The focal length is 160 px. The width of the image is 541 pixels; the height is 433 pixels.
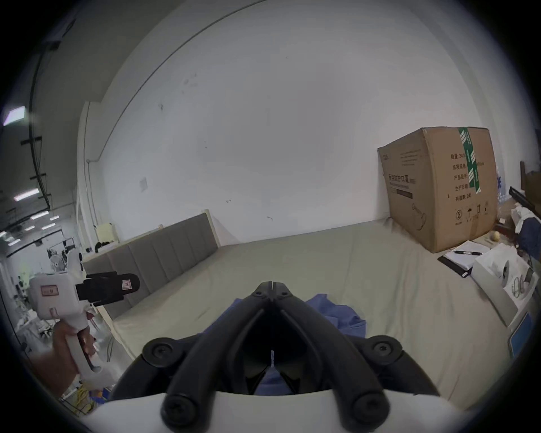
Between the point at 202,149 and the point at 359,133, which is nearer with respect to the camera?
the point at 359,133

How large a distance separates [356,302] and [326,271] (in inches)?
9.03

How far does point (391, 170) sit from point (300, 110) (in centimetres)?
75.5

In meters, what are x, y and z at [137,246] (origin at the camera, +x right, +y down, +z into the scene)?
(-0.820, 0.182, 0.758)

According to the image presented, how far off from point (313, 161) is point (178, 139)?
1.394 m

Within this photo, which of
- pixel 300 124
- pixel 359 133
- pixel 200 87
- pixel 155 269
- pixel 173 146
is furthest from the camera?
pixel 173 146

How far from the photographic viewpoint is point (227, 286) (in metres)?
0.713

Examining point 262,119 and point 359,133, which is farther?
point 262,119

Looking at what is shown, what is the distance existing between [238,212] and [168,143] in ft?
3.901

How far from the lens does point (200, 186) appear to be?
1.446 m

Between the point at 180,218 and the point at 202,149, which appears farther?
the point at 180,218

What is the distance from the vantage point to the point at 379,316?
0.310 meters

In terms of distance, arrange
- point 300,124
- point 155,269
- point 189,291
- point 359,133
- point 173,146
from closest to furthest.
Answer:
point 189,291, point 155,269, point 359,133, point 300,124, point 173,146

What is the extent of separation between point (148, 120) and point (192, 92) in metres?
0.886

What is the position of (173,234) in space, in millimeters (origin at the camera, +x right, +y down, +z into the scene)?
(-714, 130, 1046)

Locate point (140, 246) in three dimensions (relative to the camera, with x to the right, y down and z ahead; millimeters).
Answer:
(-811, 184, 782)

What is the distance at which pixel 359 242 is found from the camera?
2.512 ft

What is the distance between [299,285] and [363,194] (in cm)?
81.6

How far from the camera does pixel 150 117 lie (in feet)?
4.863

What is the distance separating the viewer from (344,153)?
0.991 m

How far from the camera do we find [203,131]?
1297mm

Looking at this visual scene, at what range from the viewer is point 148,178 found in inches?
66.92
